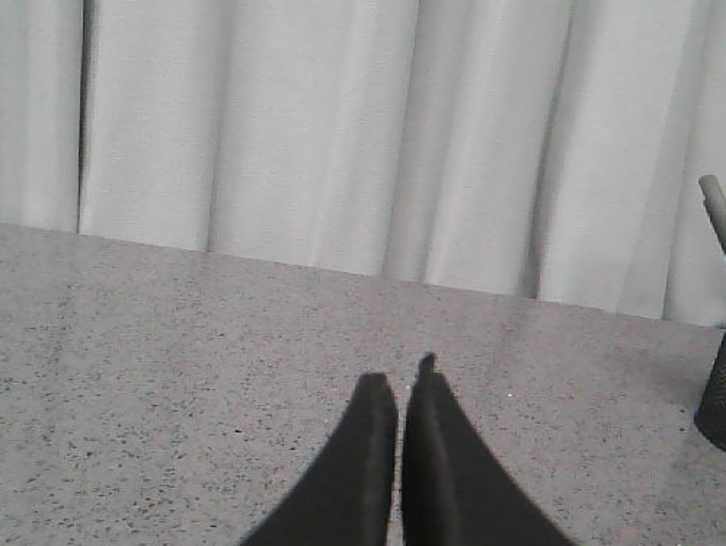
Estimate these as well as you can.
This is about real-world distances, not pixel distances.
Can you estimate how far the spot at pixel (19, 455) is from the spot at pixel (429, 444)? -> 31.4 cm
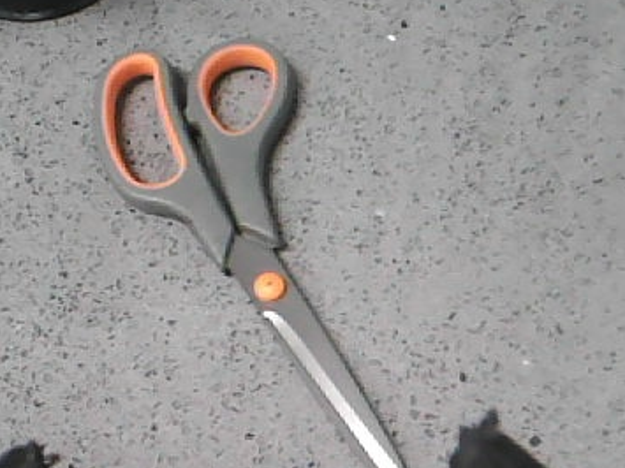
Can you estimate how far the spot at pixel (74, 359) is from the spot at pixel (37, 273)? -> 3.9 cm
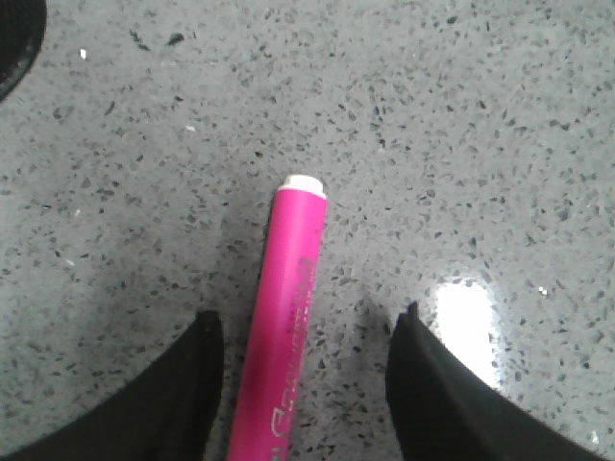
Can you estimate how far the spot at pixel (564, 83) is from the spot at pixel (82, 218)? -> 16.2 cm
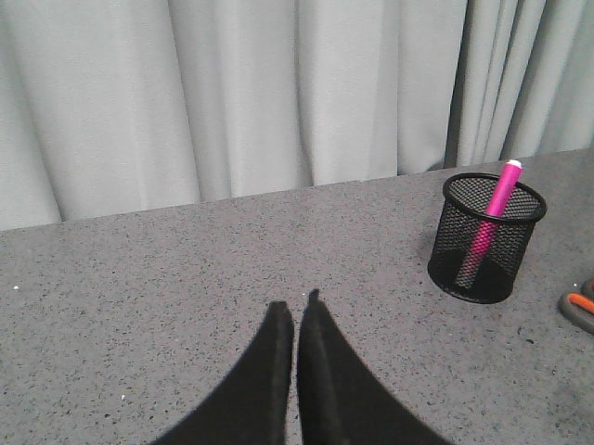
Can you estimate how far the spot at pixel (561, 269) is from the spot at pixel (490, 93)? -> 28.4 cm
